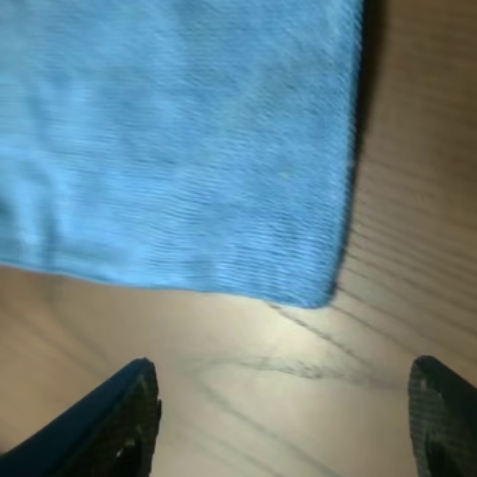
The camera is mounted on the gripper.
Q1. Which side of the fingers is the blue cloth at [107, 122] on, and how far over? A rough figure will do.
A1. 3 inches left

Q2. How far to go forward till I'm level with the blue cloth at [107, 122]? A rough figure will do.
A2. 5 inches

